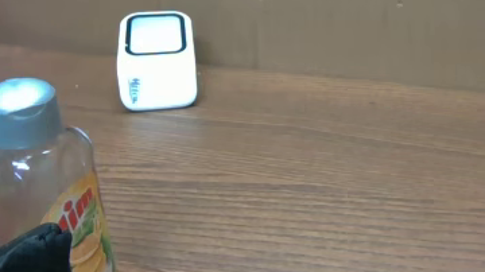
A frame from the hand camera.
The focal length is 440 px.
Operator: Are the robot's fingers to the right of the label at pixel <76, 212>?
Robot: yes
Operator: If the camera-carrying gripper advances 5 centimeters, do the fingertips stop short of the point even with the bottle at pixel <39, 178>?
Robot: yes
Operator: Assume the gripper stays where it is. Does the bottle at pixel <39, 178> need to move right to align with it?
Robot: yes
Operator: Does forward motion of 6 centimeters put the gripper's fingertips on the near side of the point level with the label at pixel <76, 212>?
Robot: yes
